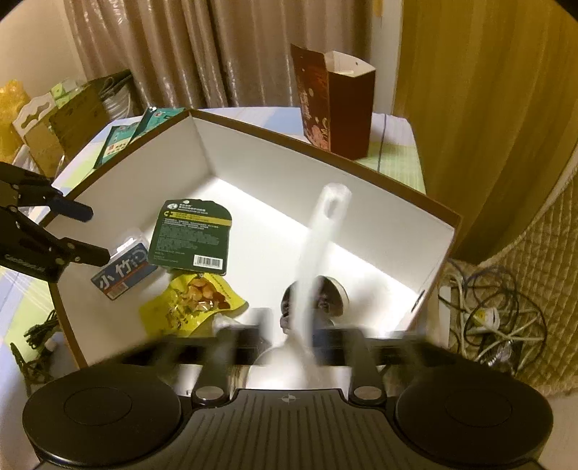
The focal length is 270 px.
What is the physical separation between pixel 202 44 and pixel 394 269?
1409 millimetres

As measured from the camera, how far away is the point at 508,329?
1.448ft

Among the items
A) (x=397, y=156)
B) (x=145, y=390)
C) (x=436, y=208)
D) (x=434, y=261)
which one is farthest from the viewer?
(x=397, y=156)

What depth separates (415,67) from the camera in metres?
0.37

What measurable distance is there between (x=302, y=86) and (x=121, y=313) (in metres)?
0.38

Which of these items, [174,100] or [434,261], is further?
[174,100]

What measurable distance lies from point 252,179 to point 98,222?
8.15 inches

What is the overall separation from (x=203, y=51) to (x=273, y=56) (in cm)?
36.1

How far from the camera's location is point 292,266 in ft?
0.94

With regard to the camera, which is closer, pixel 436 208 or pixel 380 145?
pixel 436 208

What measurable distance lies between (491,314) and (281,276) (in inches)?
19.29

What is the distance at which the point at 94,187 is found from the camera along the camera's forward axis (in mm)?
254

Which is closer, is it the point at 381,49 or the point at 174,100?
the point at 381,49

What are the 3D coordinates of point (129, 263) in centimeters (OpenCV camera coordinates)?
(-17.5, 1.7, 26.2)

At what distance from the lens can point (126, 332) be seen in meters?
0.25

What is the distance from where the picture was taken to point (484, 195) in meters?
0.55

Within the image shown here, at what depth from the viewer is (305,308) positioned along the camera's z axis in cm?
14.0

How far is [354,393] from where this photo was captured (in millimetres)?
56

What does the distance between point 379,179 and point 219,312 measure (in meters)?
0.18

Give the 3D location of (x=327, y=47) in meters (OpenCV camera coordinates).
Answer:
(0.183, -0.930, 0.986)

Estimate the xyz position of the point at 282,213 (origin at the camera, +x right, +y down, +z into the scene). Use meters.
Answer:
(-0.007, -0.042, 0.330)

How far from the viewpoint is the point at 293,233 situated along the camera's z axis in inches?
12.29

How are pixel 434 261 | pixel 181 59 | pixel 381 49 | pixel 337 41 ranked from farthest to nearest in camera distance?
pixel 181 59 > pixel 337 41 > pixel 381 49 > pixel 434 261
